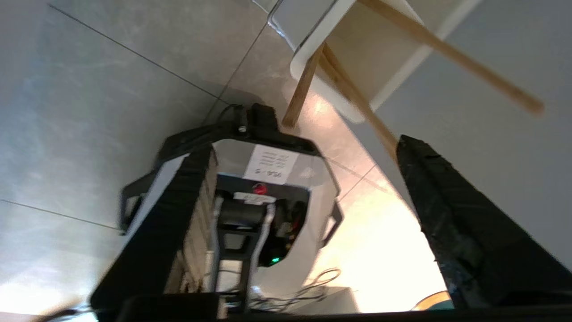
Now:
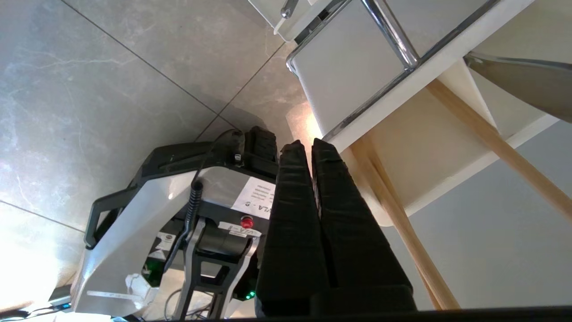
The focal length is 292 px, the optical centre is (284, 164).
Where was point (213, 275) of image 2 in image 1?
[238, 247]
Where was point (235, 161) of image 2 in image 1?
[240, 133]
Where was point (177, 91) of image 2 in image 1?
[177, 81]
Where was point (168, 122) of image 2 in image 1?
[174, 112]
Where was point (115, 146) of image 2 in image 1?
[130, 142]
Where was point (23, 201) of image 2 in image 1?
[56, 206]
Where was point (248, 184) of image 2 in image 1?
[255, 152]
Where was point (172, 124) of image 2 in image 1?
[177, 113]
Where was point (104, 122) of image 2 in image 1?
[116, 121]
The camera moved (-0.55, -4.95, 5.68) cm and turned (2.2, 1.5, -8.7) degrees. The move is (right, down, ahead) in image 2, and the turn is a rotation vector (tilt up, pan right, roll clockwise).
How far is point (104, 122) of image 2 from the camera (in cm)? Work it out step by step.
In image 1: (116, 121)
Lens distortion: small
With the camera's turn undone = (116, 121) rotated by (-2.2, -1.5, 8.7) degrees = (115, 106)
Shift in y = 106 - 122 = -16 px
Pixels from centre = 106 - 164 = -58 px
Depth = (focal length * move down - pixels from centre * move ahead) / shift = (292 * (-4.95) - (-58) * 5.68) / (-16) = (-1445.4 - (-329.44)) / (-16) = -1115.96 / (-16) = 69.7 cm
